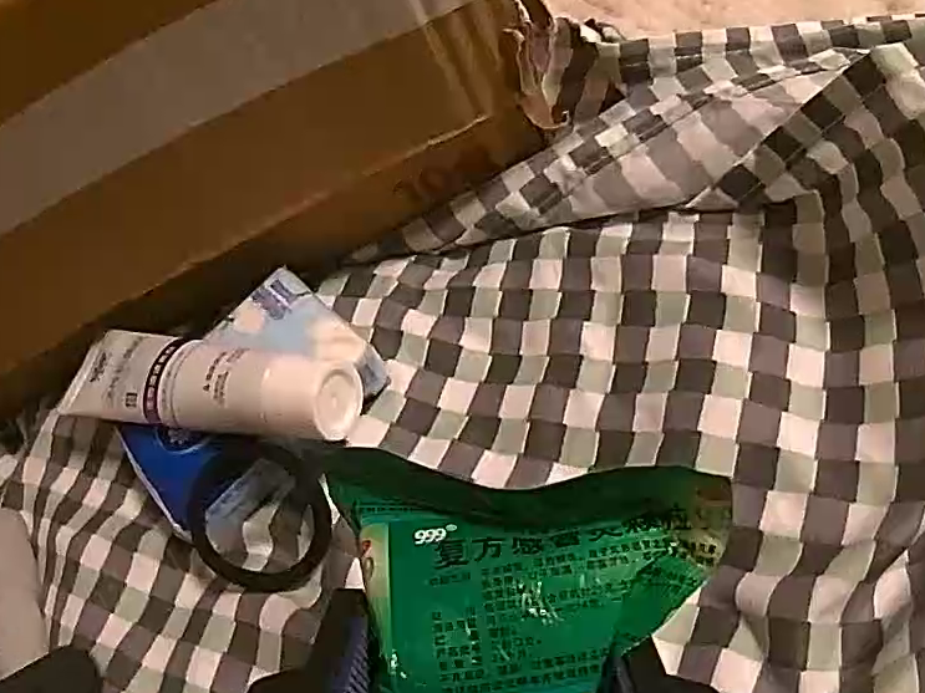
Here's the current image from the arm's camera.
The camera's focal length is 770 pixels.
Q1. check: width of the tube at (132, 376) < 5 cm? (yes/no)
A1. yes

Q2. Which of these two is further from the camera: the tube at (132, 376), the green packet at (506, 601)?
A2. tube

